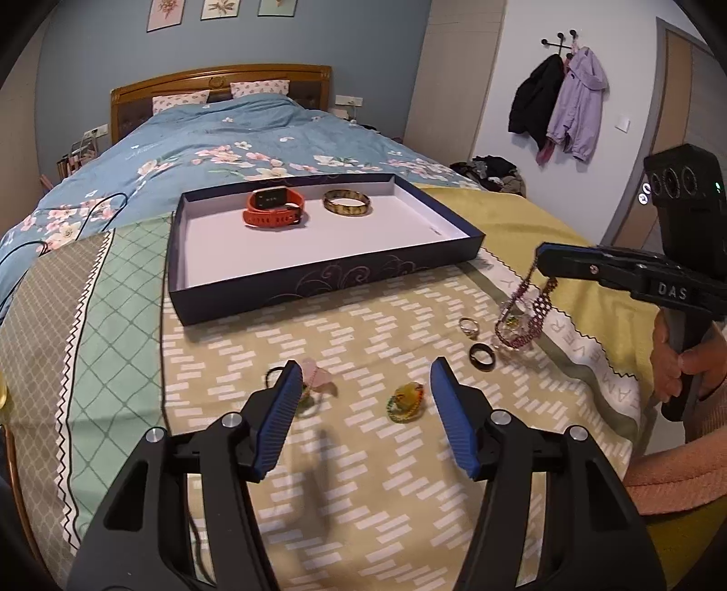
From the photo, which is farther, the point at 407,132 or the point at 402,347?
the point at 407,132

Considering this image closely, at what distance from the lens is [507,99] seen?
1424 millimetres

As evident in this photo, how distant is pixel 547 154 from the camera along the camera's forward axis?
1307mm

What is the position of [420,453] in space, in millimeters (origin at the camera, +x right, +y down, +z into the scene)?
(30, 88, 133)

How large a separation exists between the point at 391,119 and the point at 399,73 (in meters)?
0.497

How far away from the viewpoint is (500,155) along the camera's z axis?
1654 mm

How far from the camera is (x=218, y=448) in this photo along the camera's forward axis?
2.37 inches

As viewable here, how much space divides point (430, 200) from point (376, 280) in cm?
17.1

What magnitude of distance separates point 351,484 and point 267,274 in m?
0.138

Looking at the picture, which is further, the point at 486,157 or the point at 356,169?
the point at 486,157

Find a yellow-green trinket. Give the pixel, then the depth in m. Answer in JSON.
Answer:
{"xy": [405, 400], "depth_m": 0.149}

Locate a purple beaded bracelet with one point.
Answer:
[527, 314]

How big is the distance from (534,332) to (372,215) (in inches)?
9.18

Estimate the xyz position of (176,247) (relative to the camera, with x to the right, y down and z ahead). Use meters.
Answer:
(-0.162, -0.039, 0.196)

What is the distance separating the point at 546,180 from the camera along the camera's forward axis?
1396 millimetres

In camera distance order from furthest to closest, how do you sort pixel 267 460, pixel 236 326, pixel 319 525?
pixel 236 326
pixel 319 525
pixel 267 460

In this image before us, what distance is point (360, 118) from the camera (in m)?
2.223

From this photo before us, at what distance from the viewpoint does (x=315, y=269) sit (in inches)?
7.74

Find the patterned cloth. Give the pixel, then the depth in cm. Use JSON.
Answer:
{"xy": [364, 478], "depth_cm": 11.9}

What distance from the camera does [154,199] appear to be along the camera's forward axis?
404mm
